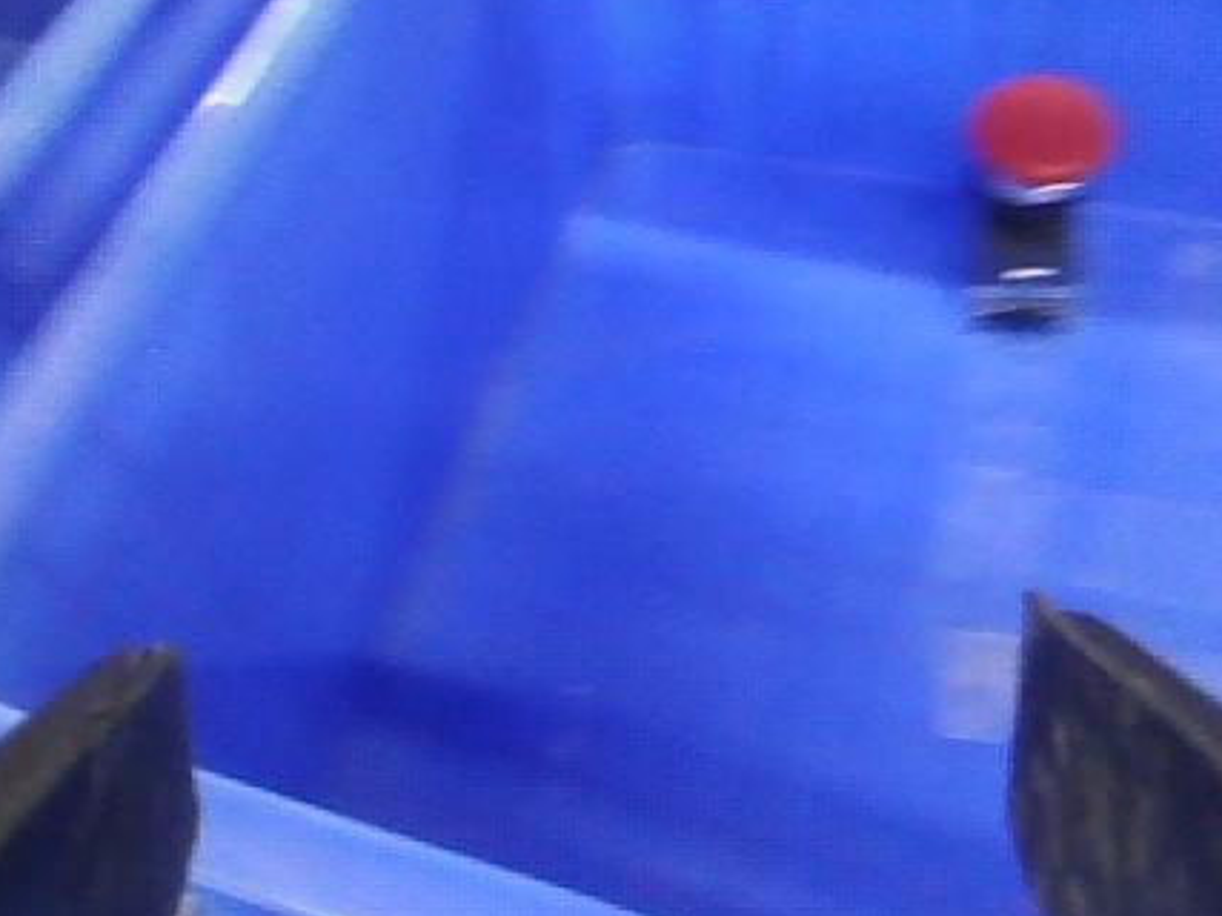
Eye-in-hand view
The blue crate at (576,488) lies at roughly seventeen inches from the camera.
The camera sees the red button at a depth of fifteen inches.
